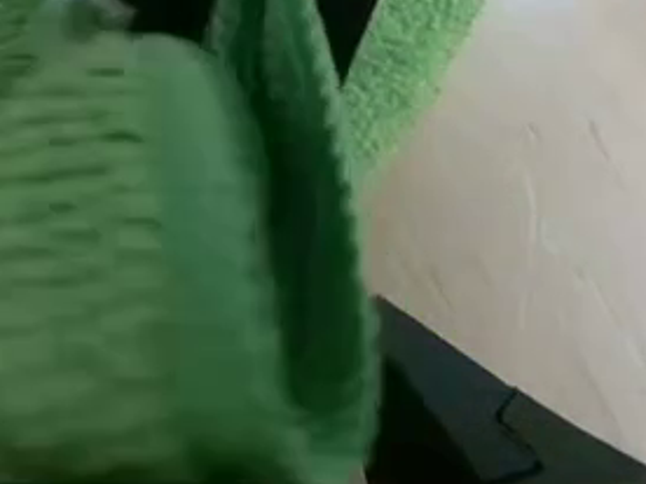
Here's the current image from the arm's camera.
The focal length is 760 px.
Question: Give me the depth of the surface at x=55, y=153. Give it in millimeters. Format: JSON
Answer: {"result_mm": 72}

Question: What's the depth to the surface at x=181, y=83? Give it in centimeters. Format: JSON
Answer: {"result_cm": 7.5}

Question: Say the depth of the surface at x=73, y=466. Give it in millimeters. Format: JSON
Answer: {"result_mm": 68}

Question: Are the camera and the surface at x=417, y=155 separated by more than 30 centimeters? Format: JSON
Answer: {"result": false}

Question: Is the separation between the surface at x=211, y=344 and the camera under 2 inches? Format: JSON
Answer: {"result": false}

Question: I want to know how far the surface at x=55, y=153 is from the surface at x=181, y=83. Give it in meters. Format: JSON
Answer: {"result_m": 0.014}

